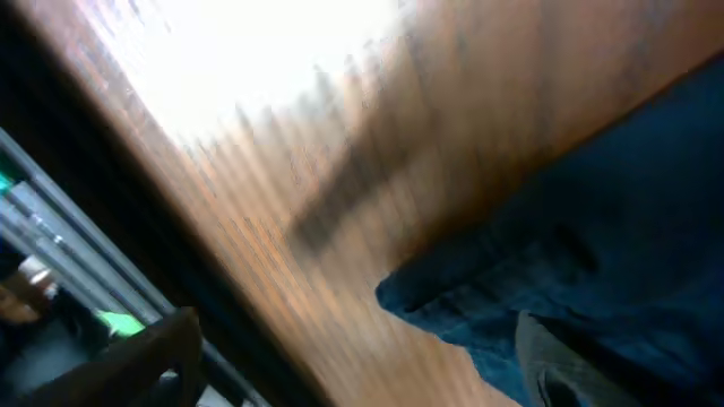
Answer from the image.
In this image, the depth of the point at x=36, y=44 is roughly 92 mm.
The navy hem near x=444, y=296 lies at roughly 96 mm from the camera.
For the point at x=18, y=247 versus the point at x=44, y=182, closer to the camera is the point at x=44, y=182.
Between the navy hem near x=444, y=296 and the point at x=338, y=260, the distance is 32 mm.
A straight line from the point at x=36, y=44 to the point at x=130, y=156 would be 34 mm long.
